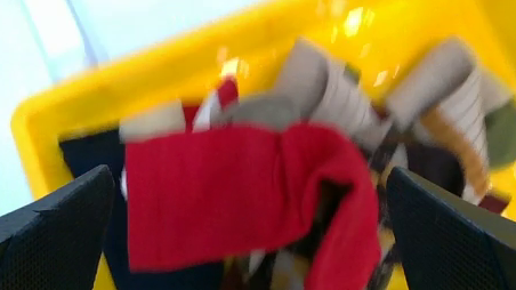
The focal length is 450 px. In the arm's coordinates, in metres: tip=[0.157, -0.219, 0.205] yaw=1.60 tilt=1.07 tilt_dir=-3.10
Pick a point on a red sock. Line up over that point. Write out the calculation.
Red sock: pixel (216, 194)
Going straight down, the gripper lands at: (252, 195)
Error right in the image ≈ -0.020 m
Error up in the image ≈ 0.001 m
Image right, in the arm's axes = (cos(yaw), sin(yaw)) = (cos(1.60), sin(1.60)) = (-0.029, 1.000)
Image up, in the arm's axes = (-sin(yaw), cos(yaw)) = (-1.000, -0.029)
Move = error right × image right + error up × image up = -0.020 × (-0.029, 1.000) + 0.001 × (-1.000, -0.029) = (0.000, -0.020) m
New position = tip + move = (0.157, -0.219) + (0.000, -0.020) = (0.157, -0.239) m
Distance to move = √(0.000² + (-0.020)²) = 0.02000 m
Lined up already (within 0.02 m)? 0.02000 ≥ 0.02, so no
